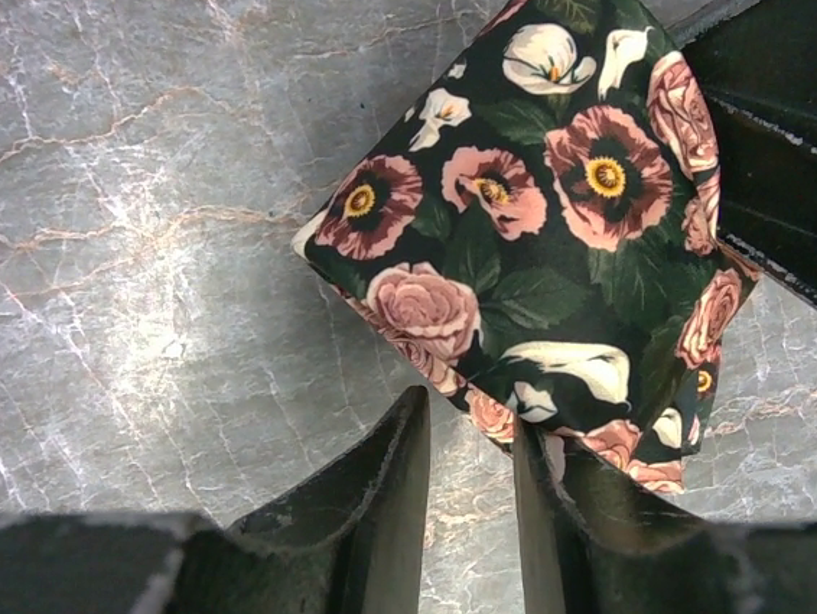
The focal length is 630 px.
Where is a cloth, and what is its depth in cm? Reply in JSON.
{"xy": [511, 236], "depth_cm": 10.0}
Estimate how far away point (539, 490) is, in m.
0.090
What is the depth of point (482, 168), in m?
0.102
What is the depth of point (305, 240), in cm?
11.1
